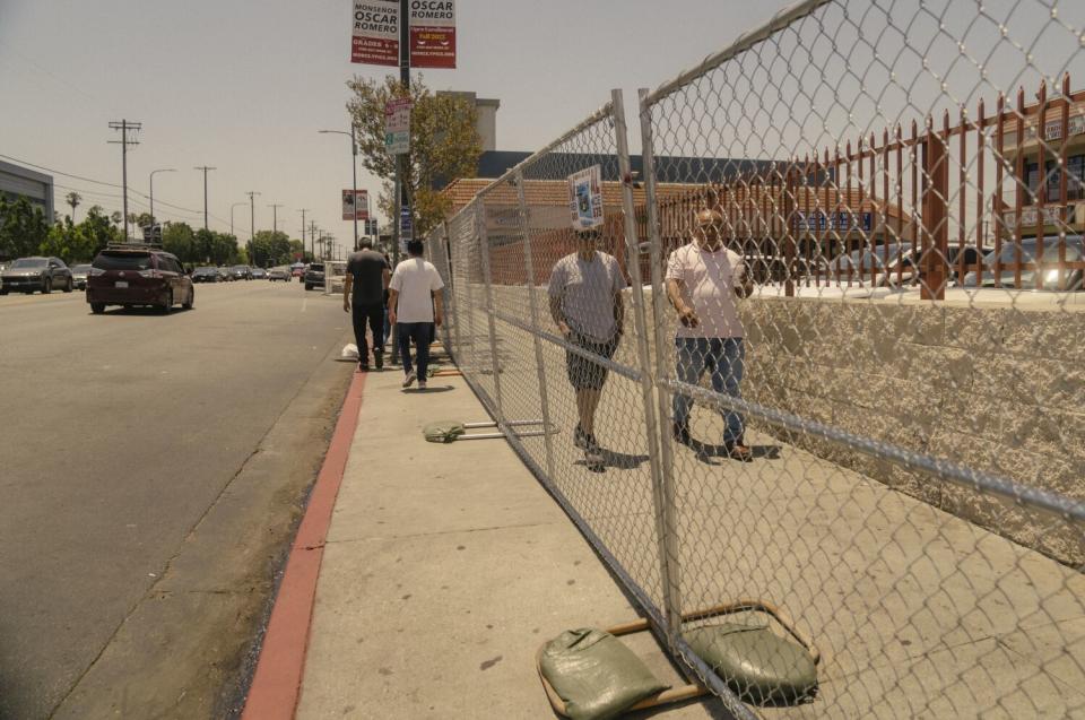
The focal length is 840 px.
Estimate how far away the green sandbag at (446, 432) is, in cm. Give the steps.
Opposite edges: (422, 432), (465, 432)
Physical span ≈ 35.9 cm
Apparent span = 465 - 422 = 43 px
Distance = focal length · physical span / apparent span = 840 · 35.9 / 43 = 701.3 cm
